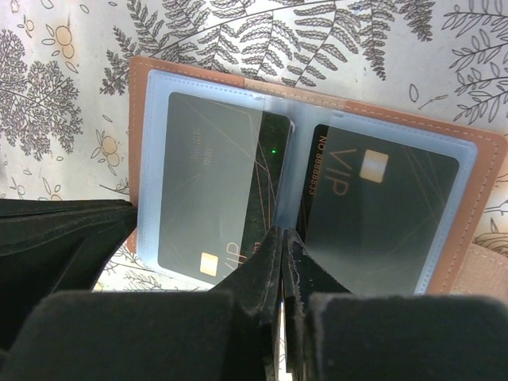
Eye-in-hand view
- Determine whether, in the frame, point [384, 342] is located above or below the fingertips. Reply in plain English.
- Point [384, 342] appears below the fingertips in the frame.
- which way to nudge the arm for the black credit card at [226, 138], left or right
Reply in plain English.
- To reach the black credit card at [226, 138], the hand has to go left.
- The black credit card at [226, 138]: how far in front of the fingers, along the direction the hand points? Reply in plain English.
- Along the tool axis, the black credit card at [226, 138] sits beyond the tool tip by 3 centimetres.
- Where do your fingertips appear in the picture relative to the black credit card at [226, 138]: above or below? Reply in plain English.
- In the picture, the fingertips are below the black credit card at [226, 138].
